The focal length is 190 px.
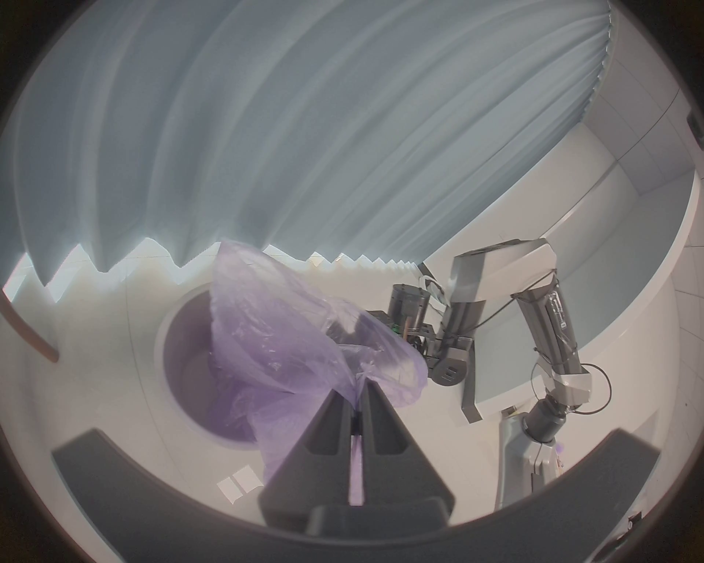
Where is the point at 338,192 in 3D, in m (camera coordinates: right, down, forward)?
(-0.043, -0.278, 0.555)

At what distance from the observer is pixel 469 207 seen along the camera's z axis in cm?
129.4

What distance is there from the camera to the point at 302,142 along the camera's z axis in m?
0.359

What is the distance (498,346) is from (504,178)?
1.387 meters

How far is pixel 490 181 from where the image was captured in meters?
1.051

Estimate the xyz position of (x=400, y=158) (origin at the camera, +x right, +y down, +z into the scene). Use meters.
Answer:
(0.143, -0.367, 0.491)

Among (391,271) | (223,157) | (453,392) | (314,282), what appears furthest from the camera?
(391,271)

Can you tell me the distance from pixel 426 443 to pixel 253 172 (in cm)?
108.9

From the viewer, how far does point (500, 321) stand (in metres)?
1.703

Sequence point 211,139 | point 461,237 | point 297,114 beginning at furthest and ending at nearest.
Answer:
point 461,237, point 297,114, point 211,139

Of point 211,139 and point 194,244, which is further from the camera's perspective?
point 194,244

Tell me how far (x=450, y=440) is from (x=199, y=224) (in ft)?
4.136

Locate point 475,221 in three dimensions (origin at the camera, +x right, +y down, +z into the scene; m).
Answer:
(1.276, -0.624, 1.699)

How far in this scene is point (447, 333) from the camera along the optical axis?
0.801 ft

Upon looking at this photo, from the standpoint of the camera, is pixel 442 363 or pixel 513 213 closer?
pixel 442 363

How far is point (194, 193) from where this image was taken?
268 millimetres

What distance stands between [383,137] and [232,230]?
1.659 ft

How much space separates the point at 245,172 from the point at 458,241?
199.1 centimetres

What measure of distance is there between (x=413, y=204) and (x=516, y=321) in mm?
1629

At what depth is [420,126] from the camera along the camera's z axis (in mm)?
421

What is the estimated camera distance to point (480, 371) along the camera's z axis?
1181 millimetres

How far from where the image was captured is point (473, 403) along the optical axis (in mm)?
905

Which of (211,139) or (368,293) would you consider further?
(368,293)
